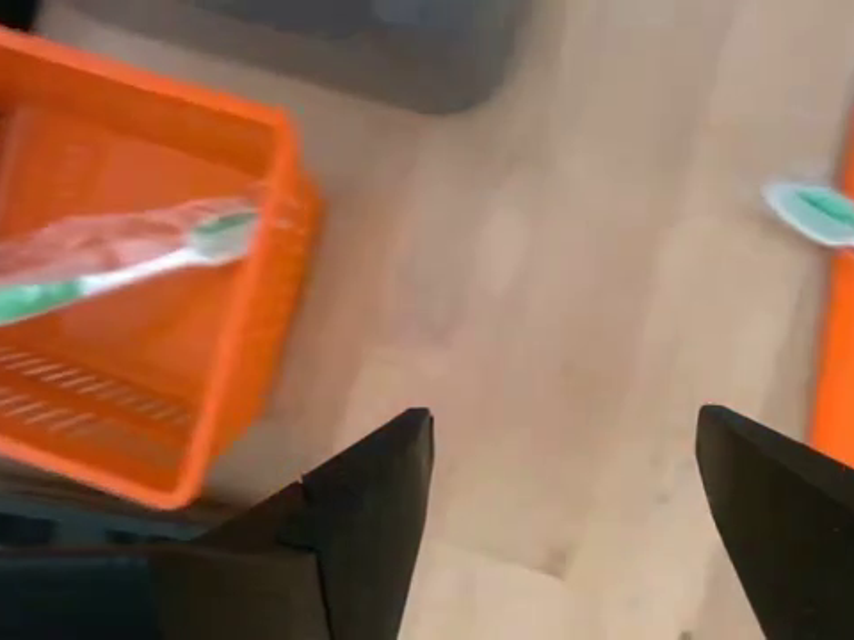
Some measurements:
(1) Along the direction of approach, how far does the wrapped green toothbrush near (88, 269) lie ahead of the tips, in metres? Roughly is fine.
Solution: About 0.08 metres, forward only.
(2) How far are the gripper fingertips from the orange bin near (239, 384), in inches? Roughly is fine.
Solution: About 4 inches.
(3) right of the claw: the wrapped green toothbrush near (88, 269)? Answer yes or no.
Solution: No.
